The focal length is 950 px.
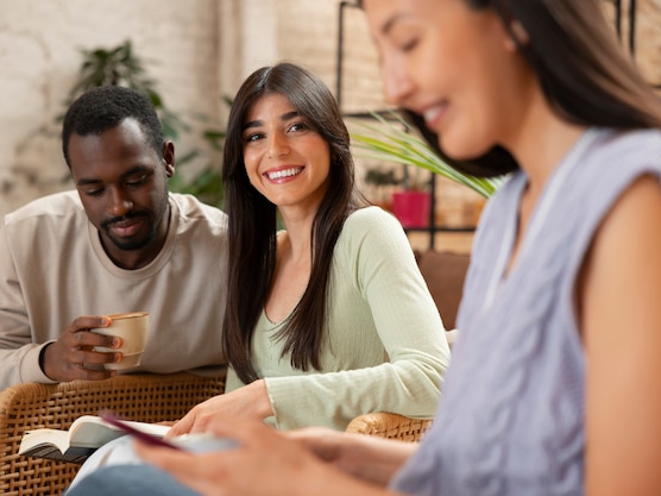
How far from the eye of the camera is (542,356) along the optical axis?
77 centimetres

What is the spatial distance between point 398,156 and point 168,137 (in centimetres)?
282

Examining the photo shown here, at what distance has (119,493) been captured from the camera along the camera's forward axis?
42.5 inches

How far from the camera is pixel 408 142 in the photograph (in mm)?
2417

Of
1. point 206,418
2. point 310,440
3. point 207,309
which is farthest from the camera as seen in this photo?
point 207,309

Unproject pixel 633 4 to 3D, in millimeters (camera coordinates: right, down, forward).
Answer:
(1300, -1048, 4076)

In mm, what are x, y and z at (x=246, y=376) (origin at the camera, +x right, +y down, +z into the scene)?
(-171, 262, 1938)

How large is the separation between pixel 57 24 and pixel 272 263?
3.27 metres

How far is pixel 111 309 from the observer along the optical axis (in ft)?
7.08

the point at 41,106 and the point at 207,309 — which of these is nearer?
the point at 207,309

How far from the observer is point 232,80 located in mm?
5362

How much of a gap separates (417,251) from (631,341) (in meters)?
2.08

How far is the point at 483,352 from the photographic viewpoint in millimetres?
807

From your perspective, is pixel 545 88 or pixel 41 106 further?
pixel 41 106

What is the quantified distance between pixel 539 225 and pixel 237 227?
4.24 feet

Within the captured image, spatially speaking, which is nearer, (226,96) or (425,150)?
(425,150)

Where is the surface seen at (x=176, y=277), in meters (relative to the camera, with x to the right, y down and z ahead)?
(-0.35, 0.07, 2.18)

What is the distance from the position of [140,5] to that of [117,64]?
1.47ft

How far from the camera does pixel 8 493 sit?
1895 mm

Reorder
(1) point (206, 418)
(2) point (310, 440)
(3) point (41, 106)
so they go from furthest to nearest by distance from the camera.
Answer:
1. (3) point (41, 106)
2. (1) point (206, 418)
3. (2) point (310, 440)

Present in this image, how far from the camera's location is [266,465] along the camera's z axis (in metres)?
0.73

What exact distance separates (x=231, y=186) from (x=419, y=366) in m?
0.64

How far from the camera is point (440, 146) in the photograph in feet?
3.25
